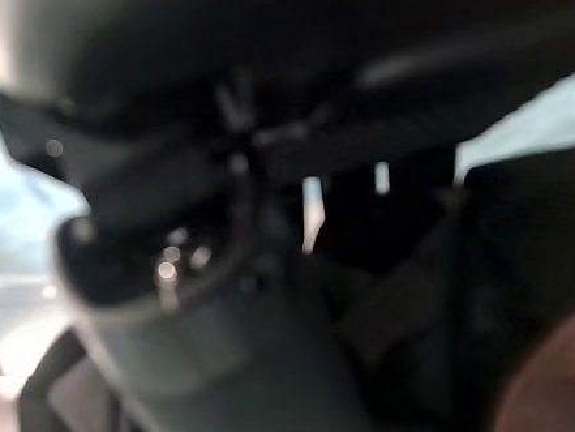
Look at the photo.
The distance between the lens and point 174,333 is 67 millimetres.
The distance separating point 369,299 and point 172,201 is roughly 55 millimetres.
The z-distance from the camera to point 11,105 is 71 millimetres.
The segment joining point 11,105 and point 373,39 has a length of 64 millimetres.
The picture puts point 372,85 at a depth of 65 millimetres.
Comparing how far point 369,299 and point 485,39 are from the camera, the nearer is point 485,39.
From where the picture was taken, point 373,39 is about 61 millimetres away.
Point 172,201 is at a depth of 71 millimetres.
